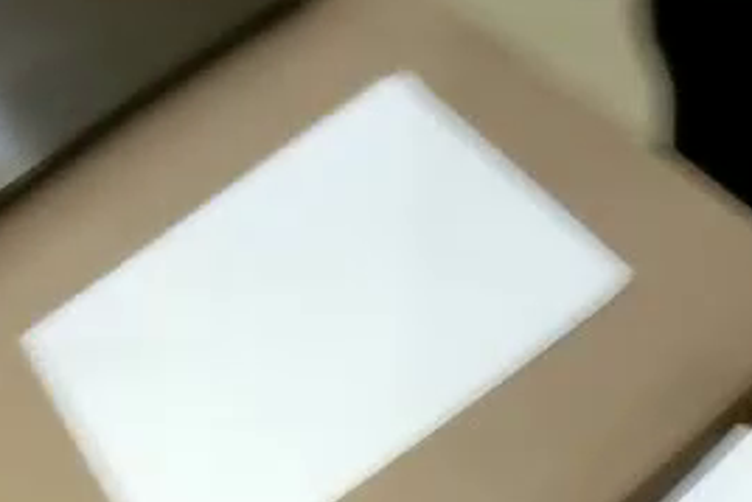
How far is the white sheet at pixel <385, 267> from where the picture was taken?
The depth is 58.2 centimeters.

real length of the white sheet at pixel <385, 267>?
30.2 centimeters, roughly.

